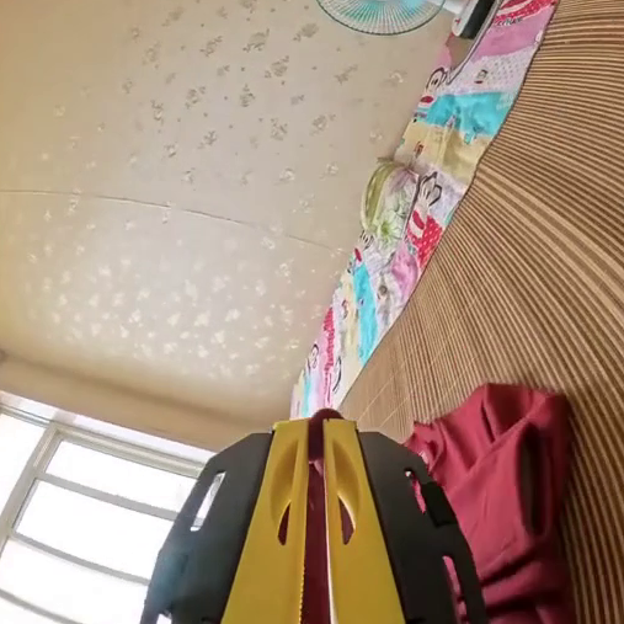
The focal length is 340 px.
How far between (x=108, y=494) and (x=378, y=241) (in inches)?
90.34

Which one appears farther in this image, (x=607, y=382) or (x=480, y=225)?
(x=480, y=225)

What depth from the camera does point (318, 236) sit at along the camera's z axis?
1.608 meters

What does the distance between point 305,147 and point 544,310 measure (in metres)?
1.272

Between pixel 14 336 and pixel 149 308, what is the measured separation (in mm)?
1346

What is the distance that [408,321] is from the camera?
76.9 cm

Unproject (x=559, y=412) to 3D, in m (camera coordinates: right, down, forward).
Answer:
(0.229, 0.075, 0.261)

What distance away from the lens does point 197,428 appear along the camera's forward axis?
7.336 feet

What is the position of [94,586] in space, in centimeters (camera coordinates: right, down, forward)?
(-136.7, 151.9, 135.8)

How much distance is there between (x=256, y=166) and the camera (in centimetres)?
145.7

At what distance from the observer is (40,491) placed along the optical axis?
1765mm

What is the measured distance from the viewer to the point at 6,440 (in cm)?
199.5

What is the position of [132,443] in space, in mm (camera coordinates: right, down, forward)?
(-1347, 890, 2215)

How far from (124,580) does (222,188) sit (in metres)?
2.219

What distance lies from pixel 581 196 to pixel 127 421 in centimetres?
257.2

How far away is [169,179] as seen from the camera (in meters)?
1.499

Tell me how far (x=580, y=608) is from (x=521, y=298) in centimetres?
34.9

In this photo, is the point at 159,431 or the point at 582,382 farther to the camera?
the point at 159,431

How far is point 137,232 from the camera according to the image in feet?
5.418

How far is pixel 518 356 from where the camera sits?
1.200ft

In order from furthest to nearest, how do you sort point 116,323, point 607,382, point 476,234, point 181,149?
point 116,323 → point 181,149 → point 476,234 → point 607,382

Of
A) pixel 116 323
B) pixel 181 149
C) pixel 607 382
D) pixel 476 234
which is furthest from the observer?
pixel 116 323

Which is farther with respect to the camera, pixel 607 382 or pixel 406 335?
pixel 406 335
